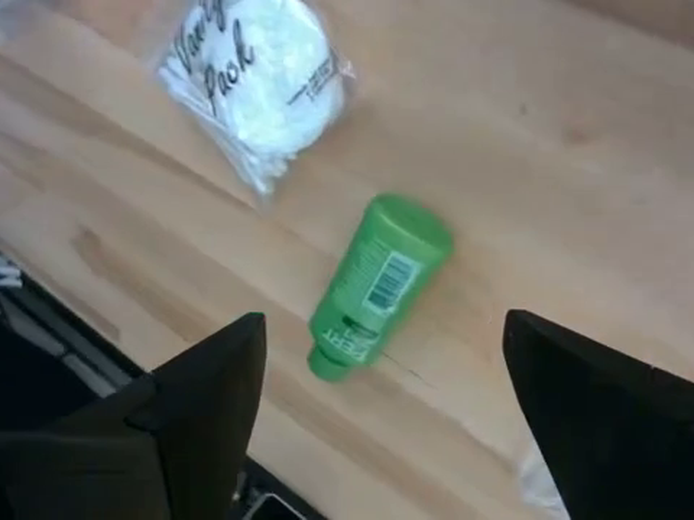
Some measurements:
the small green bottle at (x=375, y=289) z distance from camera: 0.191 m
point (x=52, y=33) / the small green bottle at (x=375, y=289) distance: 0.249 m
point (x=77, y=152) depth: 0.306 m
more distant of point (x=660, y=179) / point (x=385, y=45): point (x=385, y=45)
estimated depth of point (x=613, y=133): 0.152 m
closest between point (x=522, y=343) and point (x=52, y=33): point (x=522, y=343)
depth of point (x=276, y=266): 0.251 m
